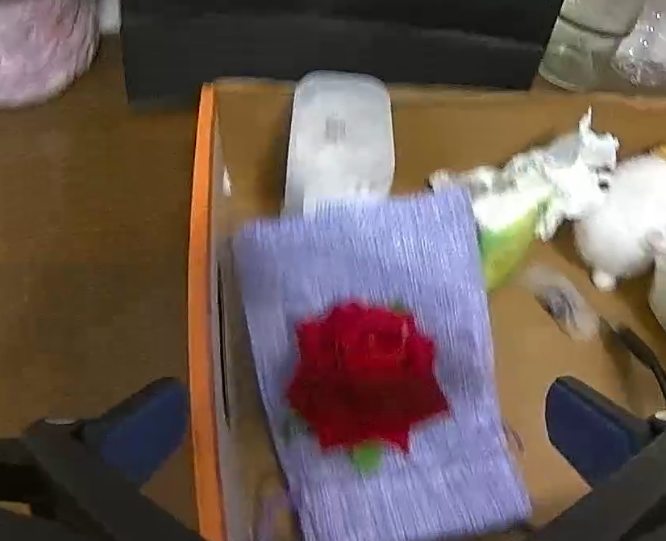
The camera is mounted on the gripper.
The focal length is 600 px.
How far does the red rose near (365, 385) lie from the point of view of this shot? 203 millimeters
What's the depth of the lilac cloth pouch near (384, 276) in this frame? 232 millimeters
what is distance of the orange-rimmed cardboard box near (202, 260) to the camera 201 millimeters
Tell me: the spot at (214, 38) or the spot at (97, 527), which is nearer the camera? the spot at (97, 527)
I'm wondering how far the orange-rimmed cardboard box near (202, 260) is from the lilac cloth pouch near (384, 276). 71 millimeters
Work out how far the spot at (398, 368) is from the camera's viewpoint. 208 millimeters
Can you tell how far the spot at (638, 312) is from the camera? 288 millimeters
